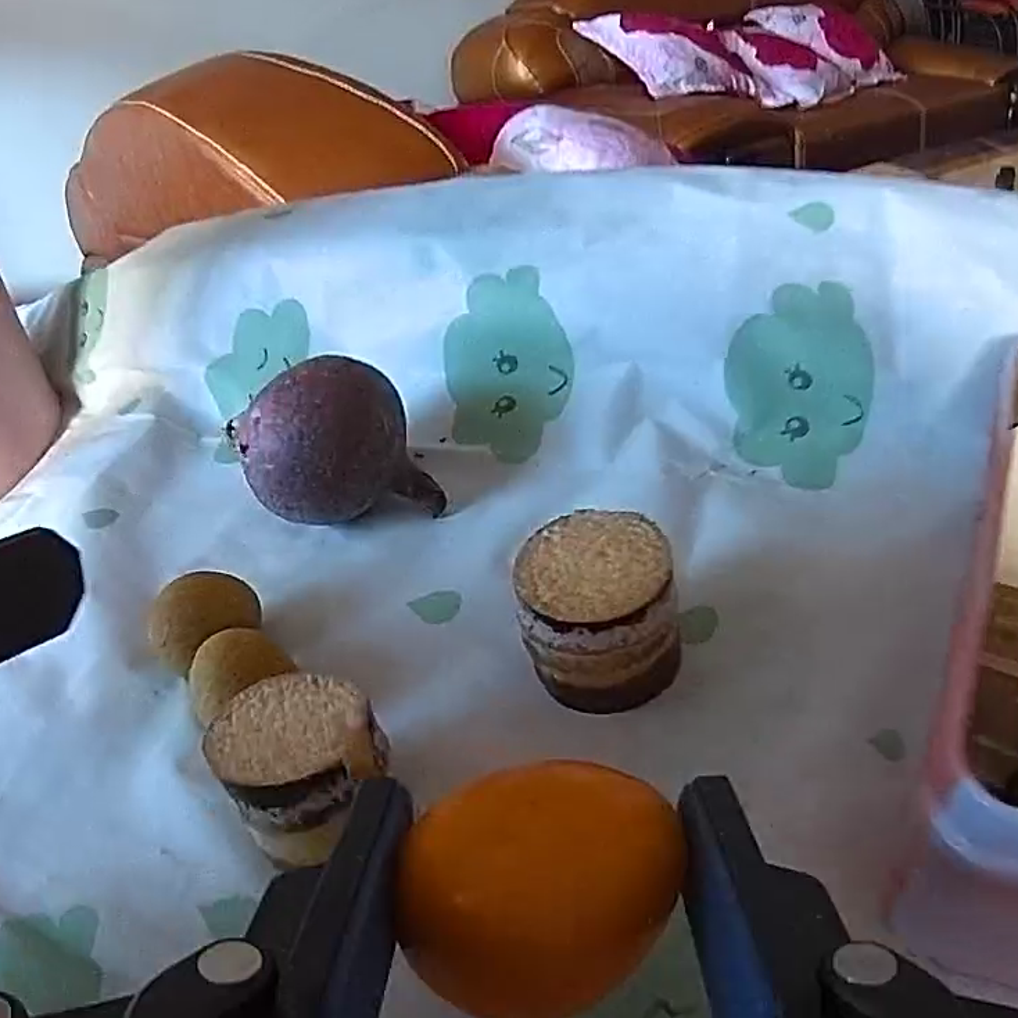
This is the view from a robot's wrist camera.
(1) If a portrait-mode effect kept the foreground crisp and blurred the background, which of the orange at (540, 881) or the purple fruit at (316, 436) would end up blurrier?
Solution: the purple fruit
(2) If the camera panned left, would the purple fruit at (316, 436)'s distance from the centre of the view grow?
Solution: no
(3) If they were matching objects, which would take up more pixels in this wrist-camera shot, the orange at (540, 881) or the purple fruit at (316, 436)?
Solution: the orange
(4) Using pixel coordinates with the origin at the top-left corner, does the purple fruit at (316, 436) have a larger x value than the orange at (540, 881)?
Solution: no
